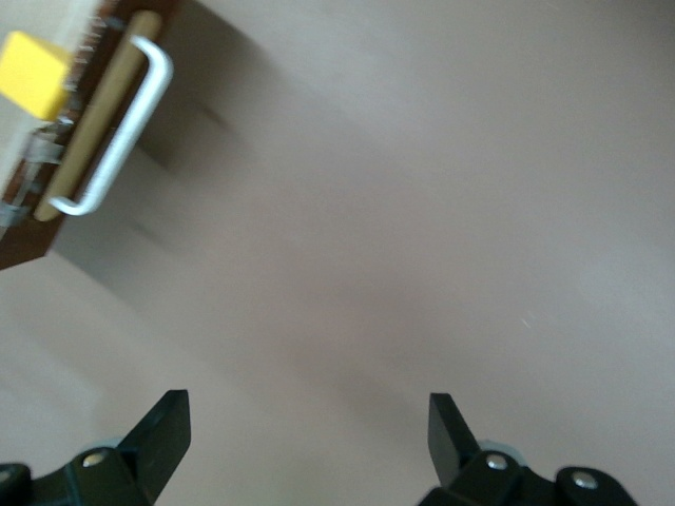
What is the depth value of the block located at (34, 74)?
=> 32.2 centimetres
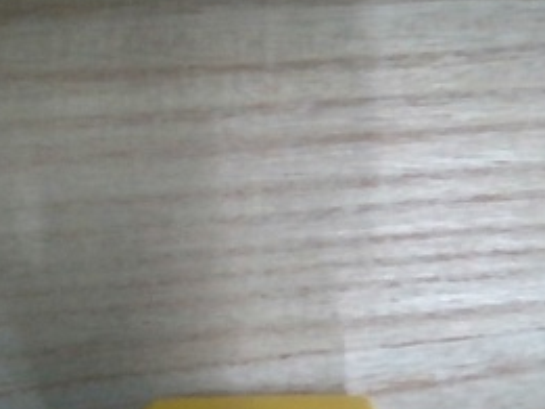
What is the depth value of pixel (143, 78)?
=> 17.4 centimetres
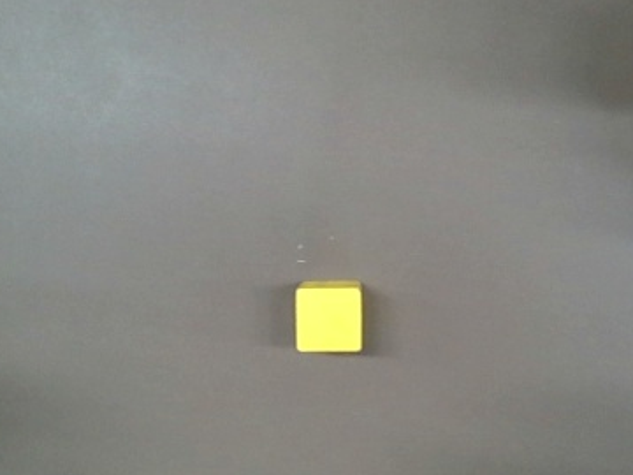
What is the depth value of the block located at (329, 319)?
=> 52.1 centimetres
